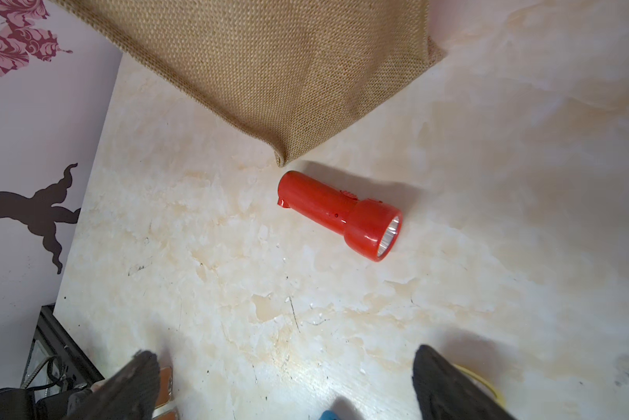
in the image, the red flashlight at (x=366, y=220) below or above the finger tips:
above
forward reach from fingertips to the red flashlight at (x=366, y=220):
125 mm
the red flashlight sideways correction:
63 mm right
